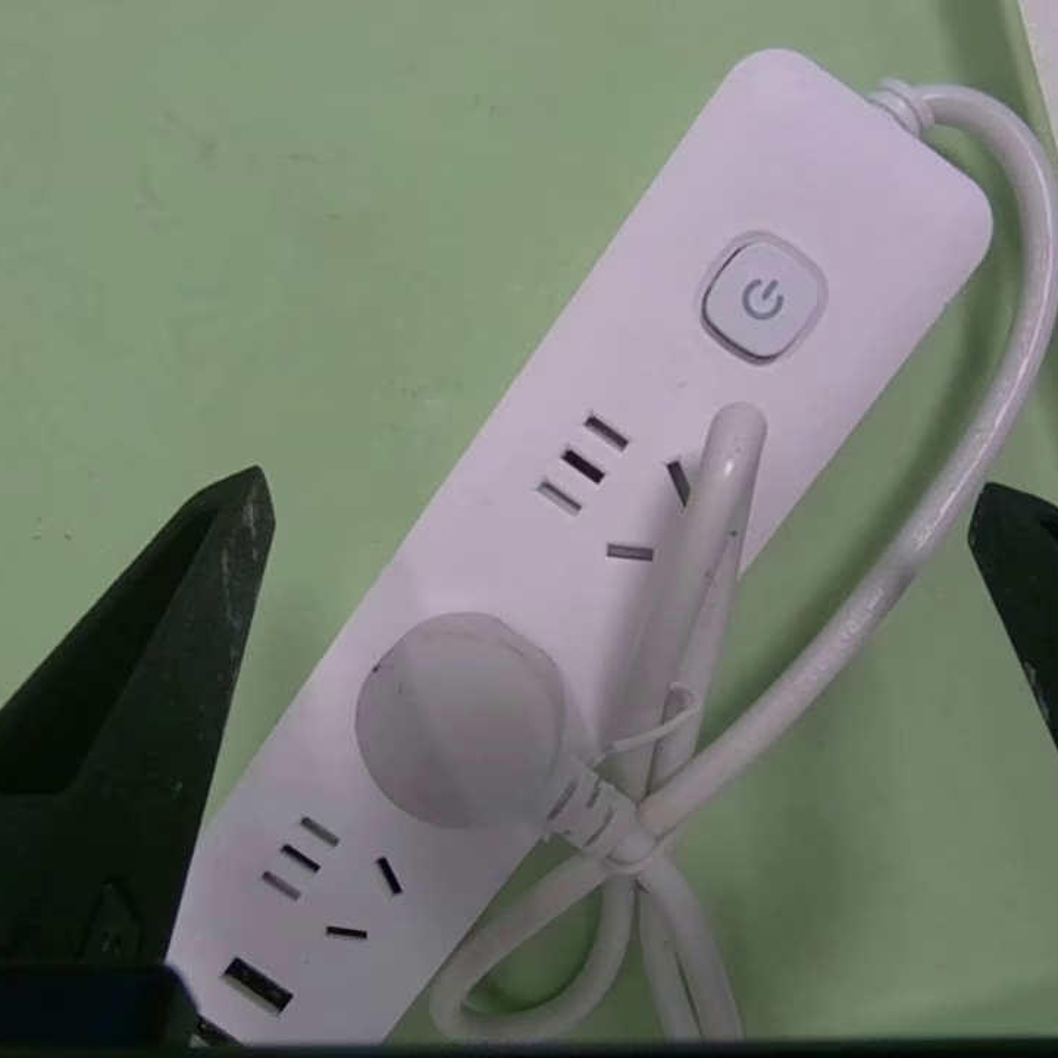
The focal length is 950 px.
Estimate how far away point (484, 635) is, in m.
0.142
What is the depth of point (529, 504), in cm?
15.2
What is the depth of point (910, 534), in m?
0.152
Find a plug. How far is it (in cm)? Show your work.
Location: (459, 720)
Edge pixels: (394, 801), (566, 709)
Size in pixels = √((566 - 394)² + (801 - 709)²) = 195 px
Physical size ≈ 3.1 cm
Distance = focal length × physical size / size in pixels = 950 × 3.1 / 195 = 15.1 cm
